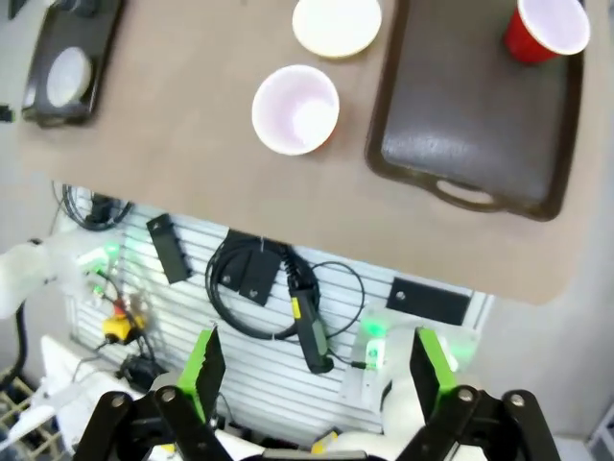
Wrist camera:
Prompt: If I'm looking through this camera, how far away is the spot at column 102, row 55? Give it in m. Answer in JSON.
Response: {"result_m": 0.495}

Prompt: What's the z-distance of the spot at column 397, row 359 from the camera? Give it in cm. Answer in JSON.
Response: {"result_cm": 54.5}

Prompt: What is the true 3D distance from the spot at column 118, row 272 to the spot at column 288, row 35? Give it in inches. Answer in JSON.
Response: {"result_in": 26.2}

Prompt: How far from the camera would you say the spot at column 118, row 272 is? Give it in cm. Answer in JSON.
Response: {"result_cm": 76.9}

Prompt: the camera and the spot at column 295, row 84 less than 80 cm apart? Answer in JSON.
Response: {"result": true}

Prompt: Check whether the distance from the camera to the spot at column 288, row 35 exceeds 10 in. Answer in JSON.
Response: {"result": true}

